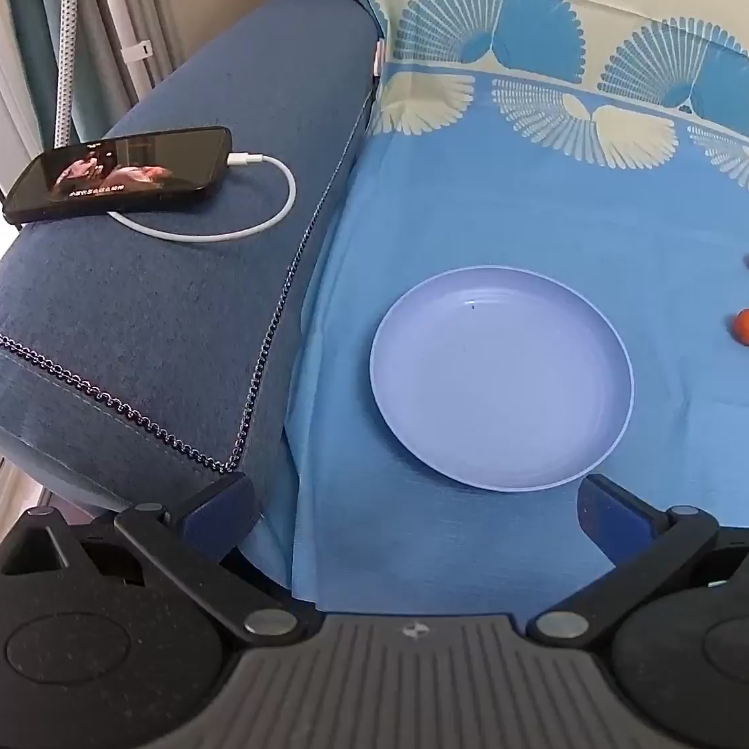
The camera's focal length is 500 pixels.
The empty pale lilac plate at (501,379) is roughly 19.9 cm across.
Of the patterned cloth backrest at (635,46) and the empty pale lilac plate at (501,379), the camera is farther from the patterned cloth backrest.
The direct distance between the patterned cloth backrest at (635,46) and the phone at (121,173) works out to 65.1 cm.
